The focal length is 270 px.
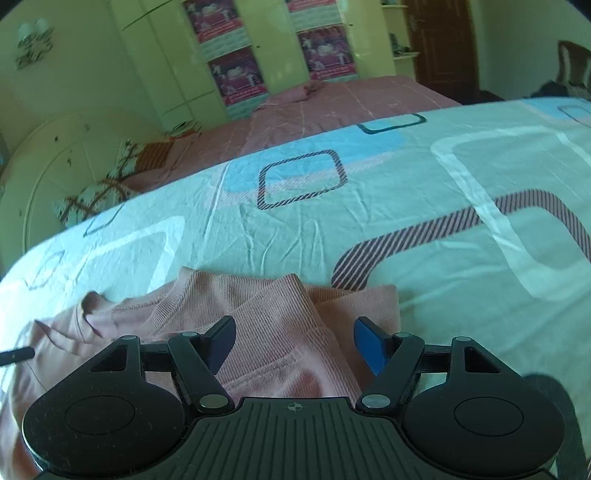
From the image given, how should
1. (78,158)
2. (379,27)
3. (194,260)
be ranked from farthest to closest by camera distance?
(379,27)
(78,158)
(194,260)

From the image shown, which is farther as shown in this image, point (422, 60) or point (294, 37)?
point (422, 60)

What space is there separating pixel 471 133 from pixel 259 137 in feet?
3.24

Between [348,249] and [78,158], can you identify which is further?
[78,158]

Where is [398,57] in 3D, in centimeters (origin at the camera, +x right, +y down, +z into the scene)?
(90.4, -173.3, 182.9)

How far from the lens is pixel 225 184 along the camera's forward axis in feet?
1.21

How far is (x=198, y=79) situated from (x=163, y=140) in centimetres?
60.0

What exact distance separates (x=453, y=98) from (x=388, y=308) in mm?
2965

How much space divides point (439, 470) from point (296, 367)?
11.3 cm

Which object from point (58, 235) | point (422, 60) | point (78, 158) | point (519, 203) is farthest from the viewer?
point (422, 60)

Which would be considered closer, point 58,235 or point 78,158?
point 58,235

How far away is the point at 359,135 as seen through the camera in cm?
36.6

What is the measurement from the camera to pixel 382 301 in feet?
0.57

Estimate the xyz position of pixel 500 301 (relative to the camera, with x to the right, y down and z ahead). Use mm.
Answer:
(141, 32, 150)

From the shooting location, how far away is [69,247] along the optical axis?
1.456 feet

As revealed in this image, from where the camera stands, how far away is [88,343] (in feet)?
0.74

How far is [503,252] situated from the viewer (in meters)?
0.17

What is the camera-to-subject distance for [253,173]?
14.52 inches

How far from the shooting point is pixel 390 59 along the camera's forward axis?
1760 millimetres

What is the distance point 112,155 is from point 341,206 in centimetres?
179.3

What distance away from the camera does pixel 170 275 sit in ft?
0.89

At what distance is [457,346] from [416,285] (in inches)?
4.41

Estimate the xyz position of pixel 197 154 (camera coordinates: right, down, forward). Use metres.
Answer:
(-0.557, -0.577, 1.428)
